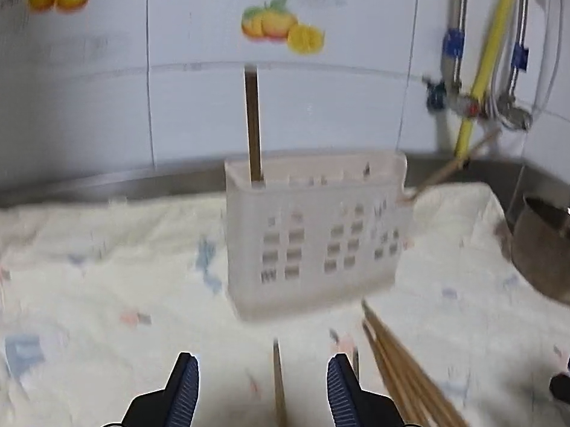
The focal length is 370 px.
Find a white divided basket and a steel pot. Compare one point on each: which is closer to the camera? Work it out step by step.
White divided basket: at (317, 235), depth ≈ 32.3 cm
Steel pot: at (559, 251), depth ≈ 36.4 cm
Comparison: 32.3 < 36.4
Answer: white divided basket
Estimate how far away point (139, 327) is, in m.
0.342
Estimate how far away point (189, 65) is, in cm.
34.7
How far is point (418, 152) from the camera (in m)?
0.496
